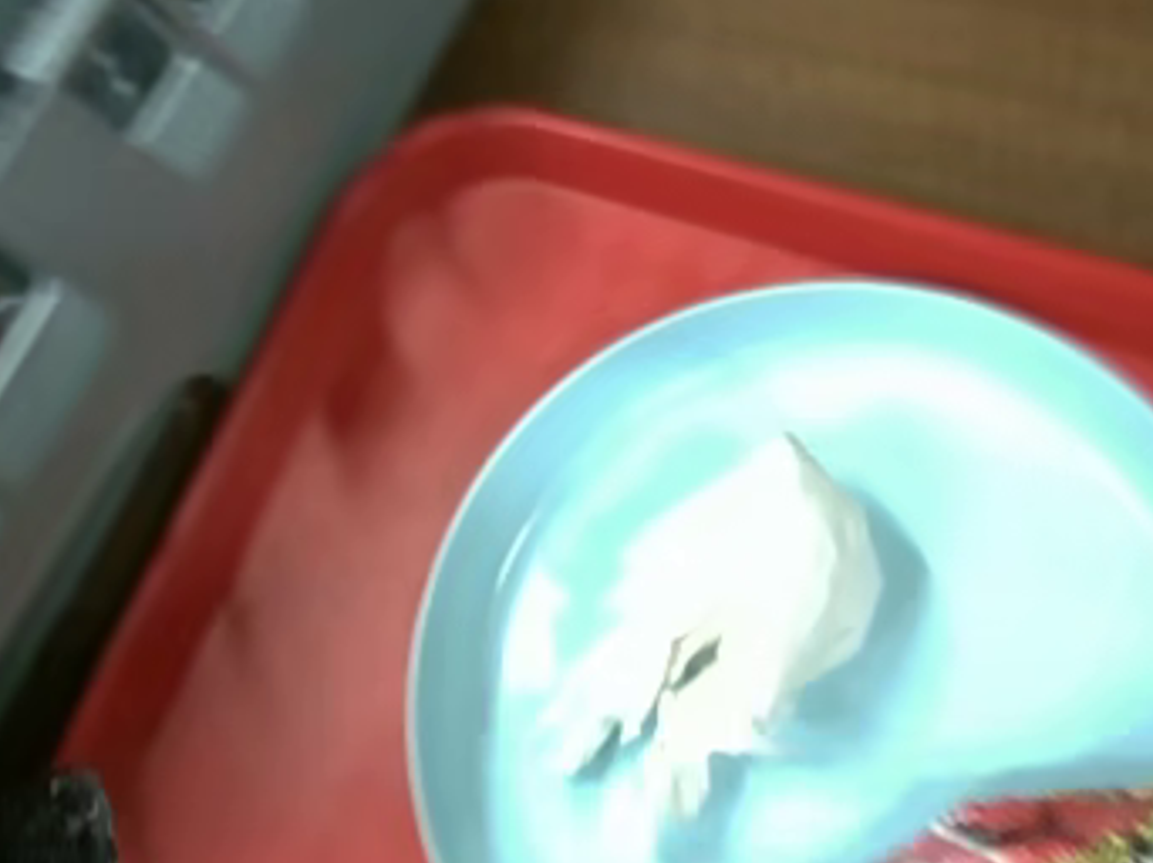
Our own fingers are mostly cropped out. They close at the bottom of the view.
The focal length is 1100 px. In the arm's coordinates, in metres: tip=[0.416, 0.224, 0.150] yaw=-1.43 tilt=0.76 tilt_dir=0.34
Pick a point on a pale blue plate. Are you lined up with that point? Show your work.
Pale blue plate: pixel (1083, 659)
Going straight down, the gripper lands at: (763, 793)
Offset right in the picture ≈ 0.070 m
Offset up in the picture ≈ 0.028 m
Picture right, in the arm's axes = (cos(yaw), sin(yaw)) = (cos(-1.43), sin(-1.43)) = (0.140, -0.990)
Picture up, in the arm's axes = (-sin(yaw), cos(yaw)) = (0.990, 0.140)
Move = offset right * picture right + offset up * picture up = 0.070 * (0.140, -0.990) + 0.028 * (0.990, 0.140) = (0.038, -0.065) m
Target = tip + move = (0.416, 0.224) + (0.038, -0.065) = (0.454, 0.159) m
Distance to move = sqrt(0.038^2 + (-0.065)^2) = 0.075 m
Lined up (within 0.02 m)? 0.075 >= 0.02, so no
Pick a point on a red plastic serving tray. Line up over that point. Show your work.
Red plastic serving tray: pixel (534, 227)
Going straight down, the gripper lands at: (763, 793)
Offset right in the picture ≈ -0.058 m
Offset up in the picture ≈ 0.147 m
Picture right, in the arm's axes = (cos(yaw), sin(yaw)) = (cos(-1.43), sin(-1.43)) = (0.140, -0.990)
Picture up, in the arm's axes = (-sin(yaw), cos(yaw)) = (0.990, 0.140)
Move = offset right * picture right + offset up * picture up = -0.058 * (0.140, -0.990) + 0.147 * (0.990, 0.140) = (0.137, 0.078) m
Target = tip + move = (0.416, 0.224) + (0.137, 0.078) = (0.553, 0.302) m
Distance to move = sqrt(0.137^2 + 0.078^2) = 0.158 m
Already lined up (within 0.02 m)? 0.158 >= 0.02, so no
